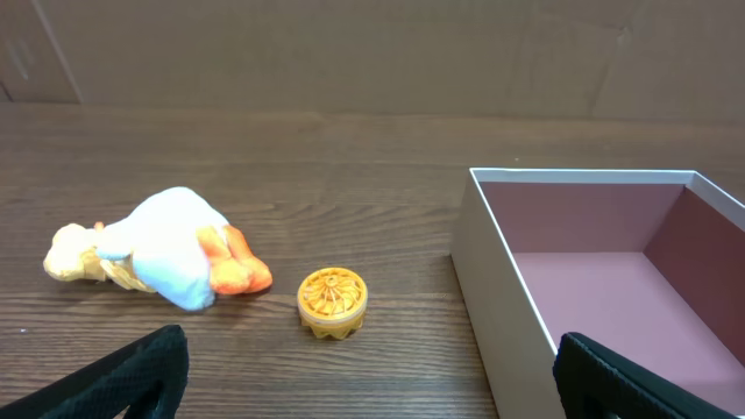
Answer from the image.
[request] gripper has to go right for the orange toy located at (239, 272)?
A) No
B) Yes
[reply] A)
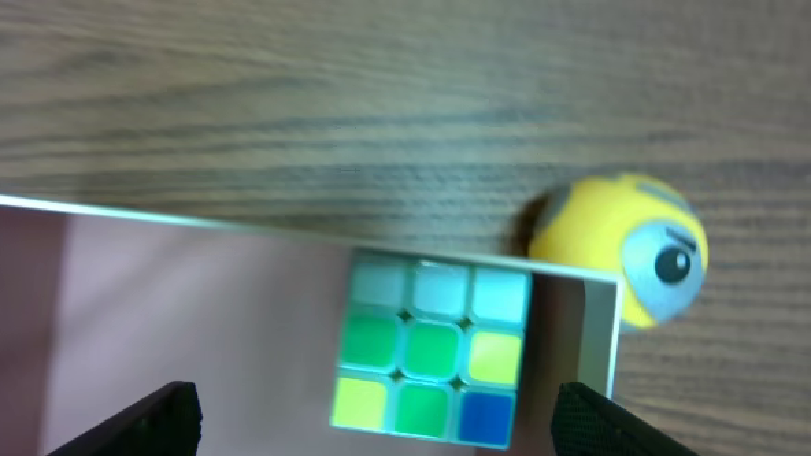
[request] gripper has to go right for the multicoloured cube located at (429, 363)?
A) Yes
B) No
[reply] A)
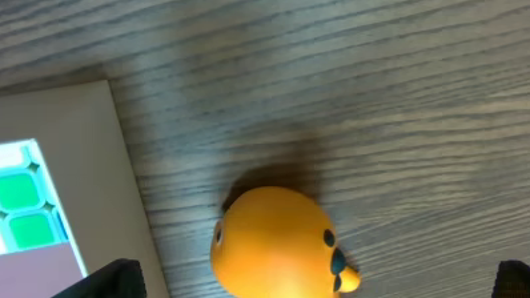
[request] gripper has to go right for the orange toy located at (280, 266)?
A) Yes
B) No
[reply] B)
